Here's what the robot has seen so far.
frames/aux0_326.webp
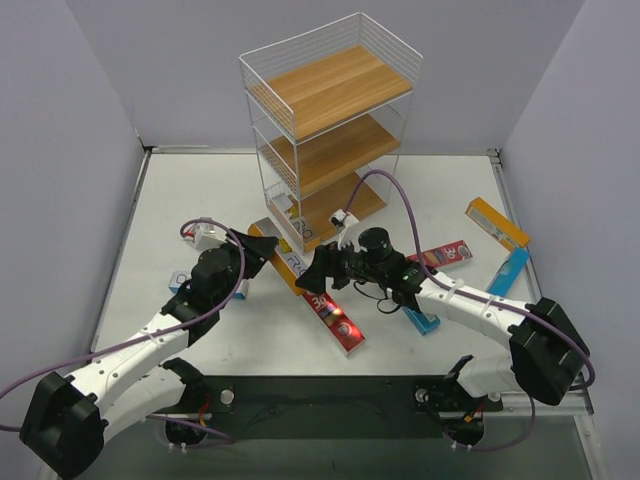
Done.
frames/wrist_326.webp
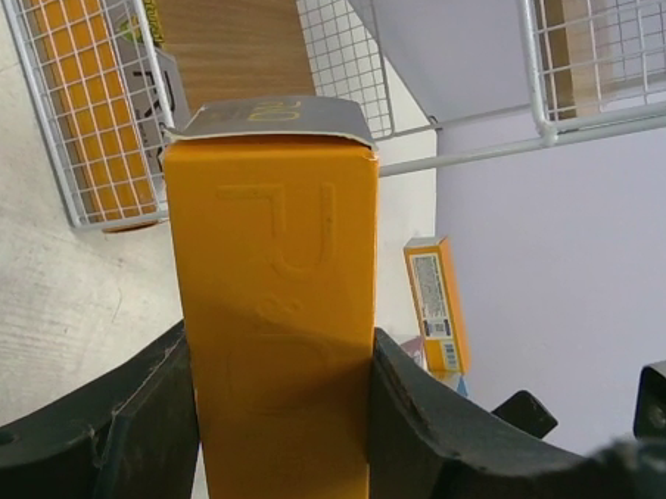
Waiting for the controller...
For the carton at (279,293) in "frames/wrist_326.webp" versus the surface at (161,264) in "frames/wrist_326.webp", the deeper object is the surface at (161,264) in "frames/wrist_326.webp".
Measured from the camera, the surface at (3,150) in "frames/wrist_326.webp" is 27.1 cm away.
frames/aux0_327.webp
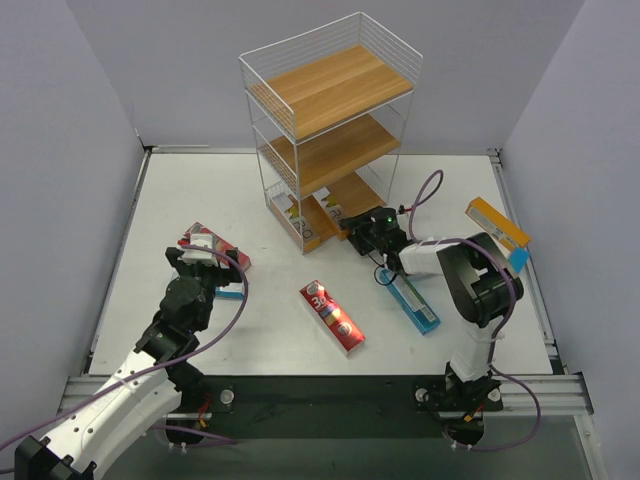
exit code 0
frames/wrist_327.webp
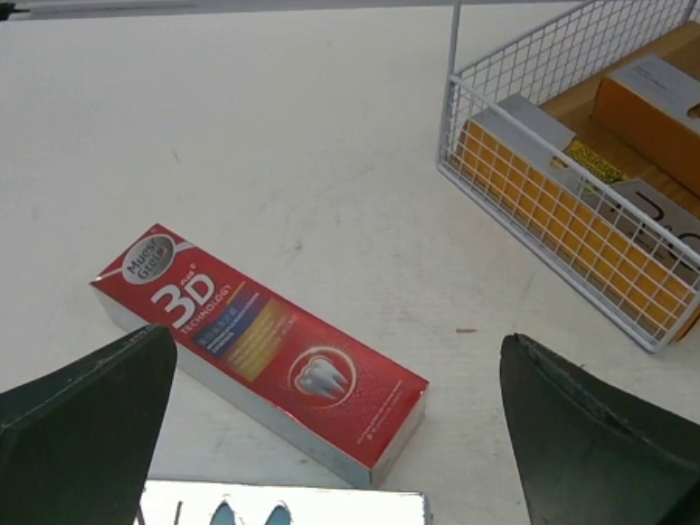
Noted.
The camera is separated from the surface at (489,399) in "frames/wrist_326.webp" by 81.0 cm.
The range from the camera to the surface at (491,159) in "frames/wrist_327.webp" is 40.2 cm.
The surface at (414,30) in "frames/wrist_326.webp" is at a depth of 76.0 cm.
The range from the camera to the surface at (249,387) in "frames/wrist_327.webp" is 30.8 cm.
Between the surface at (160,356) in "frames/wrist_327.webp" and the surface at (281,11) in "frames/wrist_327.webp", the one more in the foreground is the surface at (160,356) in "frames/wrist_327.webp".
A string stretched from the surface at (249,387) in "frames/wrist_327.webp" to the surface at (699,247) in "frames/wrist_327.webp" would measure 25.5 cm.
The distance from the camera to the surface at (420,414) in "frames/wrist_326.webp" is 8.8 cm.
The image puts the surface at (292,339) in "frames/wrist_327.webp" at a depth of 32.3 cm.
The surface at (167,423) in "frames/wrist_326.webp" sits 9.9 cm from the camera.
